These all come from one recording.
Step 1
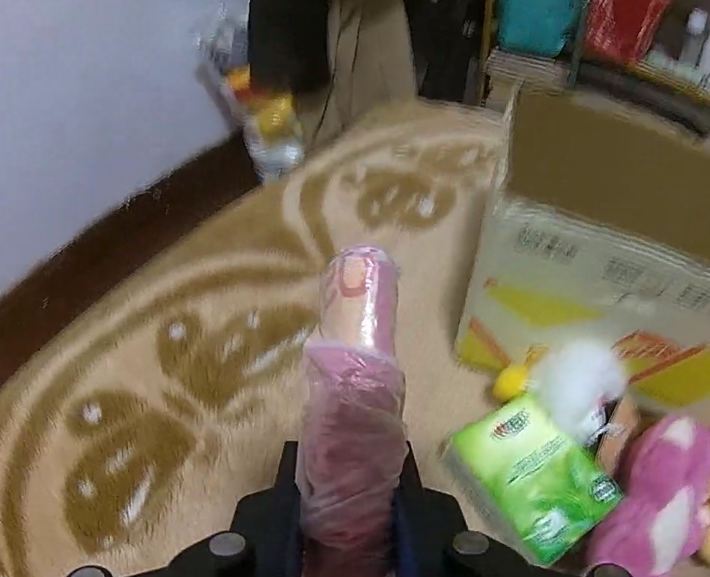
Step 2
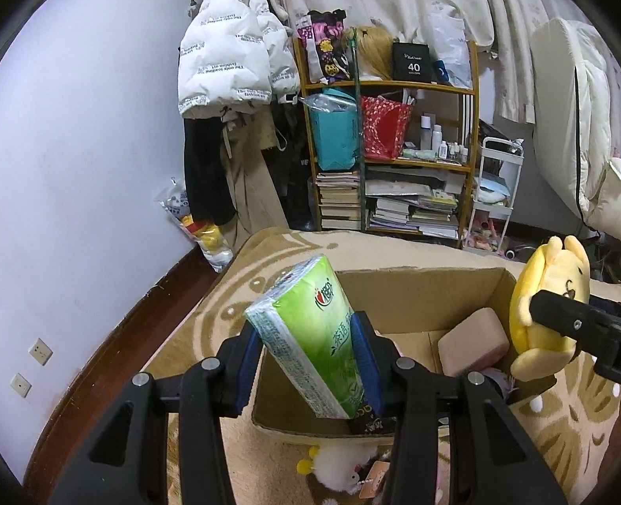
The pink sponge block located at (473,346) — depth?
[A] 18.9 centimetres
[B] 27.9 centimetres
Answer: A
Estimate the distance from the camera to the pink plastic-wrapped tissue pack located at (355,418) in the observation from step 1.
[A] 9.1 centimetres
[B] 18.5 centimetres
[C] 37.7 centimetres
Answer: A
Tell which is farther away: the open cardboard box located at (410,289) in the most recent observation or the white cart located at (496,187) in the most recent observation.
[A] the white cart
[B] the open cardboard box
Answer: A
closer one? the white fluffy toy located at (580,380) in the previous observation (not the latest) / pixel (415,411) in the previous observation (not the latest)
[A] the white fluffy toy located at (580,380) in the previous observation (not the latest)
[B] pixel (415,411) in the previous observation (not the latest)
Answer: A
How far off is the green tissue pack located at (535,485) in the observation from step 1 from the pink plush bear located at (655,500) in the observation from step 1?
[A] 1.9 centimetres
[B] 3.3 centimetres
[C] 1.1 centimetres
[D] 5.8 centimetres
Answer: D
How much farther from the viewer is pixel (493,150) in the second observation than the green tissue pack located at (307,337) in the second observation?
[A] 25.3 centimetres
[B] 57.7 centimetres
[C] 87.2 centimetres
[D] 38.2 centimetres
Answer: B
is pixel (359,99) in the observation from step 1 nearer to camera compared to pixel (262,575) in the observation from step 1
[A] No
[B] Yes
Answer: A
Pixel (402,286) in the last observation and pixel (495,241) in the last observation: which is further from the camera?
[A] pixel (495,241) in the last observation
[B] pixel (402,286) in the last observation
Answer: A
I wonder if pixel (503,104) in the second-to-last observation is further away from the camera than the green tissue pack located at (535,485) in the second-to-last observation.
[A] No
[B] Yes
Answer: B
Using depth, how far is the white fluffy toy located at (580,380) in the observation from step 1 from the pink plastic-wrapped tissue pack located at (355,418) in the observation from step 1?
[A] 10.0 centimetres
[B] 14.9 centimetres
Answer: B
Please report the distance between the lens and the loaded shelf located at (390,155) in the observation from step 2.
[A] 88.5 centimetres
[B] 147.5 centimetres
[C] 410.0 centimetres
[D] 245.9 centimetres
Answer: A
